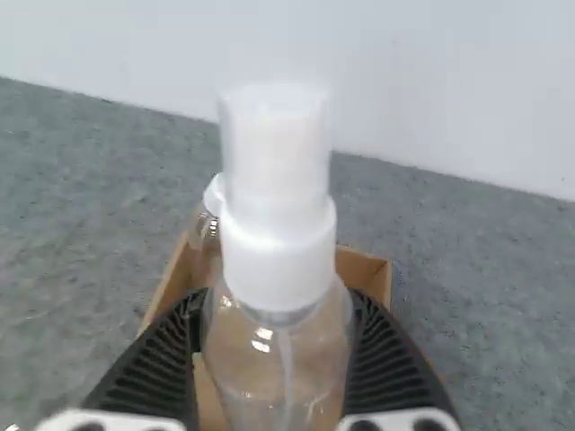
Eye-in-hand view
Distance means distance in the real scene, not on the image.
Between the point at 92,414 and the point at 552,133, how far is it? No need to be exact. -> It comes to 58 centimetres.
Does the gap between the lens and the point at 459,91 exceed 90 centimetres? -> no
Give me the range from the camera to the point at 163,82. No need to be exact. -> Looks like 53 centimetres.
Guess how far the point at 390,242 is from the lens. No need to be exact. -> The camera is 46 centimetres from the point at 390,242.
